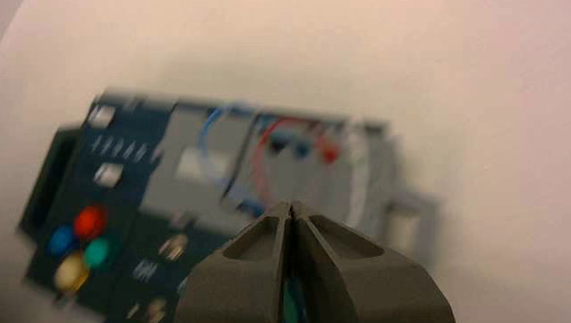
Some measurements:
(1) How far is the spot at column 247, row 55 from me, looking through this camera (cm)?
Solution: 45.7
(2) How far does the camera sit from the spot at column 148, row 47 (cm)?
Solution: 51.5
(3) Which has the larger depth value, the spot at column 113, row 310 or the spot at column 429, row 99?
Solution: spot at column 429, row 99
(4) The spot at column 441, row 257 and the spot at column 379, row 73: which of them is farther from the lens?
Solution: spot at column 379, row 73
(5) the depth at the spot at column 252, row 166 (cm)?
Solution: 31.5
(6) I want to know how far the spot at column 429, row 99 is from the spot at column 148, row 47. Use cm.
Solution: 37.5
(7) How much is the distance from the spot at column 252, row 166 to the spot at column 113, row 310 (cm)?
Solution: 17.2
